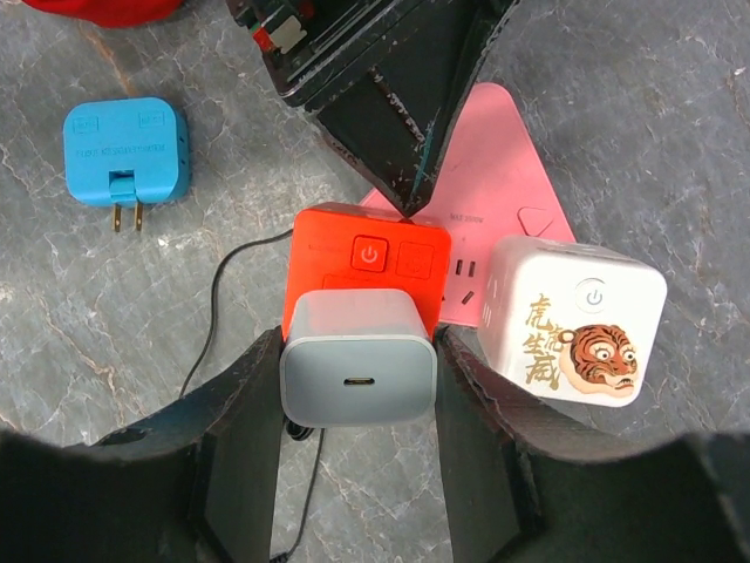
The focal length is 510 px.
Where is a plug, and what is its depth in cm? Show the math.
Pixel: (125, 143)
Opposite edges: (66, 168), (187, 161)
Size in pixels = √((187 − 66)² + (168 − 161)²) = 121 px
True size ≈ 6.7 cm
Distance from the camera = focal length × true size / size in pixels = 510 × 6.7 / 121 = 28.2 cm
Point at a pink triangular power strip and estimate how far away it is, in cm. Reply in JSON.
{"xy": [495, 199], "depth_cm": 24.2}
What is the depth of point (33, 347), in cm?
29.5
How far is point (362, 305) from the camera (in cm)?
15.5
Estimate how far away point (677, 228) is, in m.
0.276
